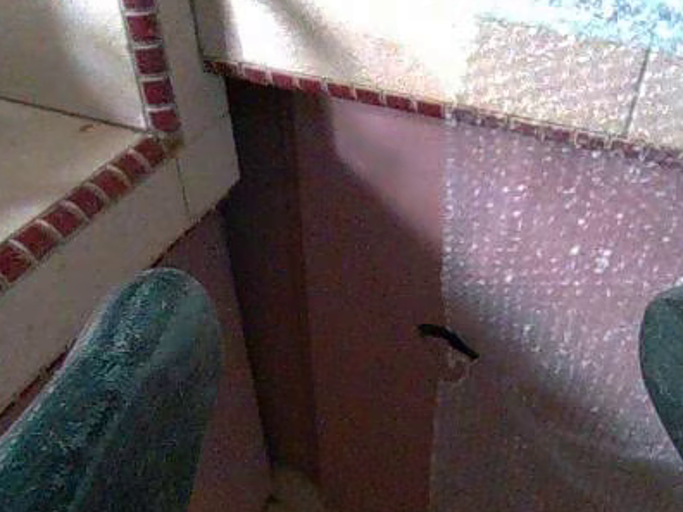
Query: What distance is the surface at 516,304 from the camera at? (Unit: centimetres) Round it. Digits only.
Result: 50
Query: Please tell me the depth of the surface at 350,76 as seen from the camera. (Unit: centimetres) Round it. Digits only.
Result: 42
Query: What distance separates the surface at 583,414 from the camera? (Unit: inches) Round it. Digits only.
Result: 22
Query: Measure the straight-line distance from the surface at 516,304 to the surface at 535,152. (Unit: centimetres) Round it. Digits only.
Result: 14
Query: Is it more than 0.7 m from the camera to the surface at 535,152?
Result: no
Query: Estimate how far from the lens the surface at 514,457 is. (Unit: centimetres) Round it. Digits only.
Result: 63
